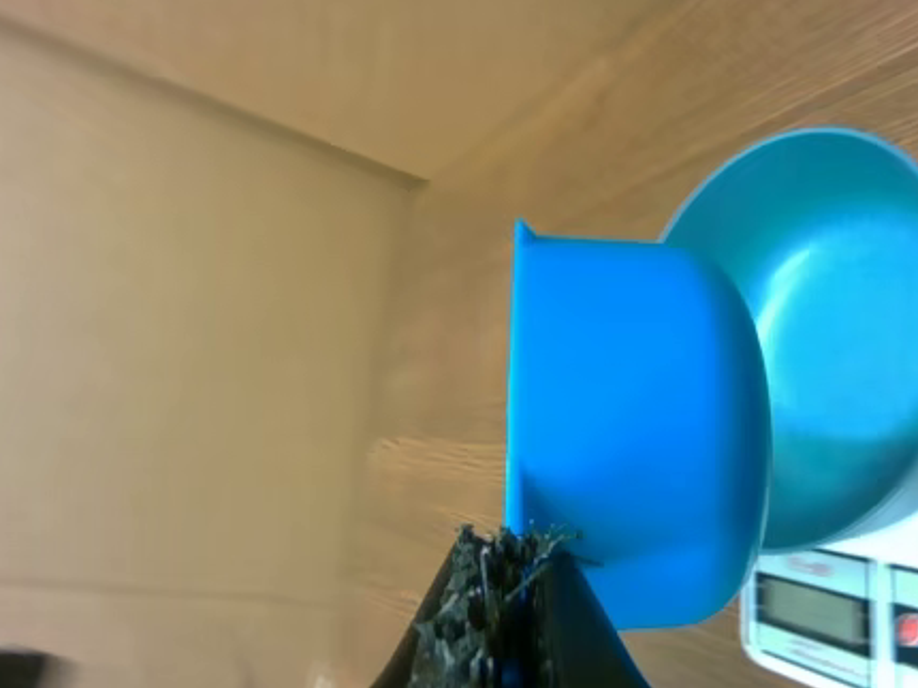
Question: Give the horizontal offset in the image from the fingertips to the display located at <808, 610>. (in cm)
Answer: 12.7 centimetres to the right

Question: The blue scoop located at <637, 400> — how much sideways and how much up or down to line up? (in cm)
Answer: 1.6 centimetres to the right, then 1.7 centimetres up

Question: How much more forward travel do the fingers need to be level with the display located at <808, 610>? (in cm)
Answer: 16.3 centimetres

Question: Estimate how much forward motion is left before the fingertips draw level with the blue scoop located at <637, 400>. (in cm)
Answer: 1.9 centimetres

